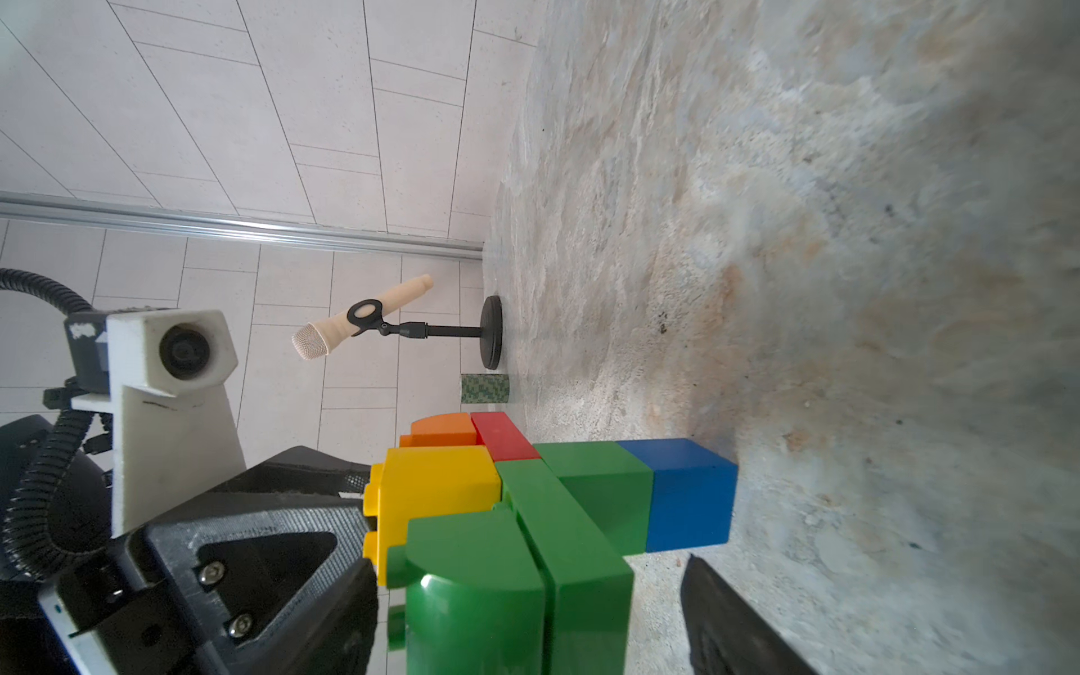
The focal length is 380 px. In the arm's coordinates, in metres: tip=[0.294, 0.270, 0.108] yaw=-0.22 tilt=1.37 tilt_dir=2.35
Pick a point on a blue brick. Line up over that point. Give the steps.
Blue brick: at (695, 476)
Spot straight below the gripper: (525, 574)
Gap right in the picture ≈ -0.037 m (measured parallel to the ground, though from here the point appears right of the landing spot)
Gap up in the picture ≈ 0.012 m
Picture right, in the arm's axes = (cos(yaw), sin(yaw)) = (cos(-0.22), sin(-0.22)) = (0.976, -0.218)
Picture up, in the arm's axes = (-sin(yaw), cos(yaw)) = (0.218, 0.976)
Move = gap right × picture right + gap up × picture up = -0.037 × (0.976, -0.218) + 0.012 × (0.218, 0.976) = (-0.033, 0.020) m
Target = tip + move = (0.294, 0.270) + (-0.033, 0.020) = (0.261, 0.290) m
Length of the move = √((-0.033)² + 0.020²) = 0.039 m
Lined up before the move (within 0.02 m)? 0.039 ≥ 0.02, so no
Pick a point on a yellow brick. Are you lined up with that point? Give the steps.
Yellow brick: at (429, 481)
Spot straight below the gripper: (525, 574)
Gap right in the picture ≈ -0.034 m
Gap up in the picture ≈ 0.015 m
Picture right, in the arm's axes = (cos(yaw), sin(yaw)) = (cos(-0.22), sin(-0.22)) = (0.976, -0.218)
Picture up, in the arm's axes = (-sin(yaw), cos(yaw)) = (0.218, 0.976)
Move = gap right × picture right + gap up × picture up = -0.034 × (0.976, -0.218) + 0.015 × (0.218, 0.976) = (-0.030, 0.022) m
Target = tip + move = (0.294, 0.270) + (-0.030, 0.022) = (0.264, 0.292) m
Length of the move = √((-0.030)² + 0.022²) = 0.037 m
Lined up (within 0.02 m)? 0.037 ≥ 0.02, so no
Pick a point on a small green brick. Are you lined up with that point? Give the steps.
Small green brick: at (605, 476)
Spot straight below the gripper: (525, 574)
Gap right in the picture ≈ -0.038 m (measured parallel to the ground, though from here the point appears right of the landing spot)
Gap up in the picture ≈ 0.013 m
Picture right, in the arm's axes = (cos(yaw), sin(yaw)) = (cos(-0.22), sin(-0.22)) = (0.976, -0.218)
Picture up, in the arm's axes = (-sin(yaw), cos(yaw)) = (0.218, 0.976)
Move = gap right × picture right + gap up × picture up = -0.038 × (0.976, -0.218) + 0.013 × (0.218, 0.976) = (-0.034, 0.021) m
Target = tip + move = (0.294, 0.270) + (-0.034, 0.021) = (0.260, 0.291) m
Length of the move = √((-0.034)² + 0.021²) = 0.040 m
Lined up (within 0.02 m)? 0.040 ≥ 0.02, so no
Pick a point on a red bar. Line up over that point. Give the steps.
Red bar: at (508, 446)
Spot straight below the gripper: (525, 574)
Gap right in the picture ≈ -0.055 m
Gap up in the picture ≈ 0.022 m
Picture right, in the arm's axes = (cos(yaw), sin(yaw)) = (cos(-0.22), sin(-0.22)) = (0.976, -0.218)
Picture up, in the arm's axes = (-sin(yaw), cos(yaw)) = (0.218, 0.976)
Move = gap right × picture right + gap up × picture up = -0.055 × (0.976, -0.218) + 0.022 × (0.218, 0.976) = (-0.049, 0.033) m
Target = tip + move = (0.294, 0.270) + (-0.049, 0.033) = (0.245, 0.303) m
Length of the move = √((-0.049)² + 0.033²) = 0.059 m
Lined up before the move (within 0.02 m)? 0.059 ≥ 0.02, so no
